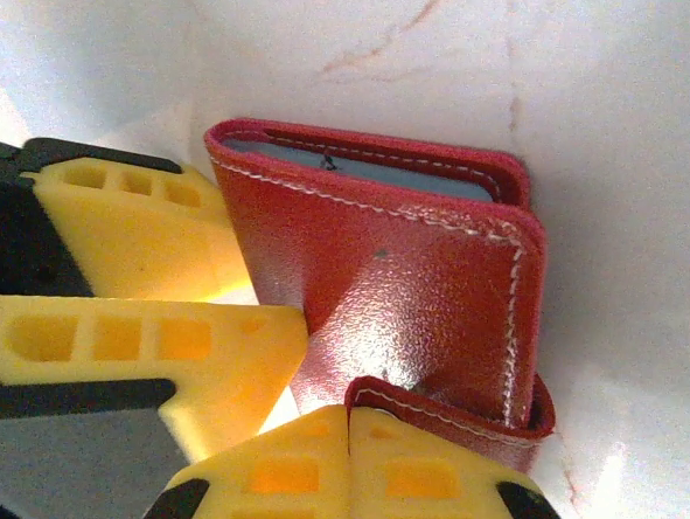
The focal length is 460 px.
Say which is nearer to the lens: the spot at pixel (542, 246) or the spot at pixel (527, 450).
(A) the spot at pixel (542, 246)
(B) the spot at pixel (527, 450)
A
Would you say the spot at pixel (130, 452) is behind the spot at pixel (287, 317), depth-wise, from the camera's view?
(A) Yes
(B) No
B
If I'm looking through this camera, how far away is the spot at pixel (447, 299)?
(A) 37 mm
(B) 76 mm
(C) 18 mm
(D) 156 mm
B
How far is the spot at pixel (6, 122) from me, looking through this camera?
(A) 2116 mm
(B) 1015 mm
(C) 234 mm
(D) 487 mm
C
